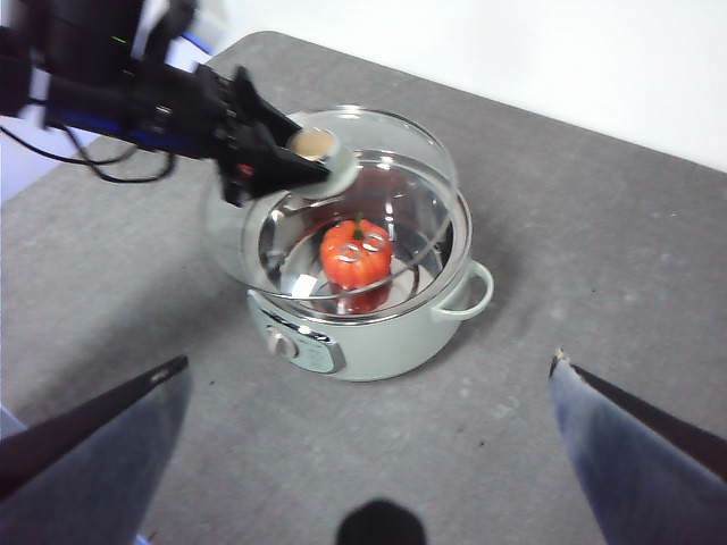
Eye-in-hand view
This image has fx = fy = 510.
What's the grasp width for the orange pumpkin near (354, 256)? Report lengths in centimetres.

Looks like 7.7 centimetres.

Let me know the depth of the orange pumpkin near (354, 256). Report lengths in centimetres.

53.6 centimetres from the camera.

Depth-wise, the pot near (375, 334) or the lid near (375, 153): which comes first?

I'd say the pot.

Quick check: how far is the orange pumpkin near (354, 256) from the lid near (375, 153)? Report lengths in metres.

Around 0.122 metres.

